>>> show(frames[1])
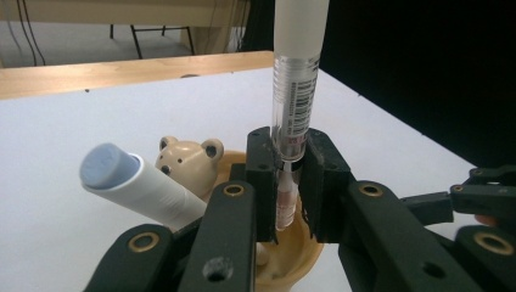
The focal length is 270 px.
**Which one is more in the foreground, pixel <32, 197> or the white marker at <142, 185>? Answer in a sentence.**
Weighing pixel <32, 197> against the white marker at <142, 185> for camera distance, the nearer is the white marker at <142, 185>.

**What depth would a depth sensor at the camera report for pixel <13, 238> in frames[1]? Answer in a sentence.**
Pixel <13, 238> in frames[1] has a depth from the camera of 16.2 cm.

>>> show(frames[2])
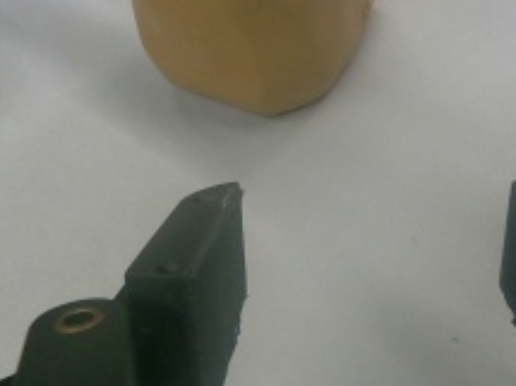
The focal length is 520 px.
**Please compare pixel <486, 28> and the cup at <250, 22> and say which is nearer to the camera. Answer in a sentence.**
Between pixel <486, 28> and the cup at <250, 22>, the lens is nearest to the cup at <250, 22>.

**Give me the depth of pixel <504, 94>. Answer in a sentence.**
Relative to the camera, pixel <504, 94> sits at a depth of 16.9 cm.

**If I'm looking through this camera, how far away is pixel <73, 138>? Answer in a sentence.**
From where the picture was taken, pixel <73, 138> is about 19.6 cm away.

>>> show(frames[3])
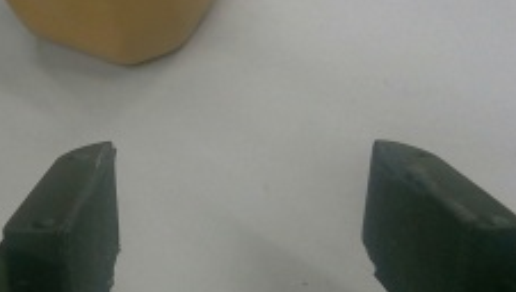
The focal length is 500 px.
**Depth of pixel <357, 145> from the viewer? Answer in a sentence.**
From where the picture was taken, pixel <357, 145> is about 15.9 cm away.

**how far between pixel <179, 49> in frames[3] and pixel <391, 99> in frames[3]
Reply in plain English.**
Straight-line distance, pixel <179, 49> in frames[3] to pixel <391, 99> in frames[3]: 7.5 cm.

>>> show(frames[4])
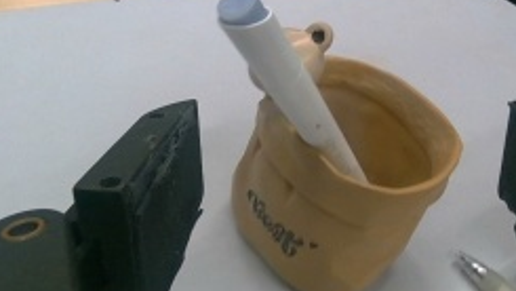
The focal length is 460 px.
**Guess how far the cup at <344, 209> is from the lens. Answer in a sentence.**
The camera is separated from the cup at <344, 209> by 15.4 cm.

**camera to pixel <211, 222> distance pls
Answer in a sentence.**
The scene depth at pixel <211, 222> is 22.3 cm.

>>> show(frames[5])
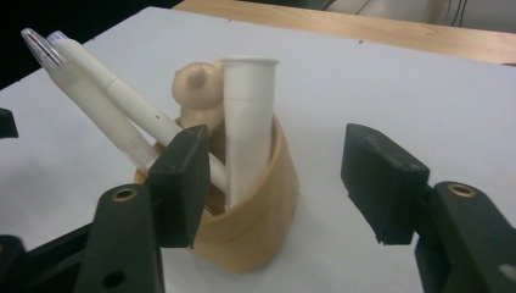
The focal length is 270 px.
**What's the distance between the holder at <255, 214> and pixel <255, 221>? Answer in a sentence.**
Going straight from the holder at <255, 214> to pixel <255, 221> covers 0.5 cm.

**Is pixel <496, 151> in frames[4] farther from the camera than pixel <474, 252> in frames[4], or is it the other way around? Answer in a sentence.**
Of the pair pixel <496, 151> in frames[4] and pixel <474, 252> in frames[4], the one farther out is pixel <496, 151> in frames[4].

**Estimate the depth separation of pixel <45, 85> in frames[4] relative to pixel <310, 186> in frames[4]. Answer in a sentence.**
Pixel <45, 85> in frames[4] is more remote from the camera than pixel <310, 186> in frames[4] by 11.9 cm.

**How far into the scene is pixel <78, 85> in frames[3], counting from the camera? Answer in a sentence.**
From where the picture was taken, pixel <78, 85> in frames[3] is about 17.0 cm away.

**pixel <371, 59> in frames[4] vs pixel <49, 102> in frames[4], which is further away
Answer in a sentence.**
Between pixel <371, 59> in frames[4] and pixel <49, 102> in frames[4], the one lying at greater depth is pixel <371, 59> in frames[4].

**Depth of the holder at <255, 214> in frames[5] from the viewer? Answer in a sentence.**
The distance from the camera to the holder at <255, 214> in frames[5] is 11.5 cm.

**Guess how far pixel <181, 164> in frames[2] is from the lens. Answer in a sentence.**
The distance from the camera to pixel <181, 164> in frames[2] comes out to 18.0 cm.

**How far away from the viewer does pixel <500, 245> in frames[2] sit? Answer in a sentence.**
In camera coordinates, pixel <500, 245> in frames[2] has a depth of 14.0 cm.

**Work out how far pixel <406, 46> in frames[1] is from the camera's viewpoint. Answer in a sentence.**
The distance from the camera to pixel <406, 46> in frames[1] comes out to 85.4 cm.

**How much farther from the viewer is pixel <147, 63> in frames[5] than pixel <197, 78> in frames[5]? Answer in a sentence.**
The depth offset of pixel <147, 63> in frames[5] relative to pixel <197, 78> in frames[5] is 23.2 cm.

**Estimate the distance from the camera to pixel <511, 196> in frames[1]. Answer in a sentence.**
Looking through the camera, pixel <511, 196> in frames[1] is about 16.6 cm away.

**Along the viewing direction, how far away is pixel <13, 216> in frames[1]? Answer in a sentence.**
Pixel <13, 216> in frames[1] is at a depth of 17.1 cm.

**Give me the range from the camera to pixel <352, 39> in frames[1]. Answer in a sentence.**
Measured from the camera, pixel <352, 39> in frames[1] is 99.5 cm away.

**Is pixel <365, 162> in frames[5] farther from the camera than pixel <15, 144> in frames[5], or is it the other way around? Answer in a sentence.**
Of pixel <365, 162> in frames[5] and pixel <15, 144> in frames[5], the more distant from the viewpoint is pixel <15, 144> in frames[5].

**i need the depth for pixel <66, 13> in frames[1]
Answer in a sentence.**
Looking through the camera, pixel <66, 13> in frames[1] is about 119.2 cm away.

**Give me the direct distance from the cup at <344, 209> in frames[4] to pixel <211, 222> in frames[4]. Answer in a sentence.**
The 3D distance between the cup at <344, 209> in frames[4] and pixel <211, 222> in frames[4] comes to 8.7 cm.

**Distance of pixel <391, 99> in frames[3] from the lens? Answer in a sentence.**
From the lens, pixel <391, 99> in frames[3] is about 16.9 cm away.

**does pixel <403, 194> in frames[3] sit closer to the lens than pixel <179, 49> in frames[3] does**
Yes.

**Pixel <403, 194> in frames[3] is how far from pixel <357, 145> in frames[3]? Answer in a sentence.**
The vector from pixel <357, 145> in frames[3] to pixel <403, 194> in frames[3] has a length of 7.0 cm.

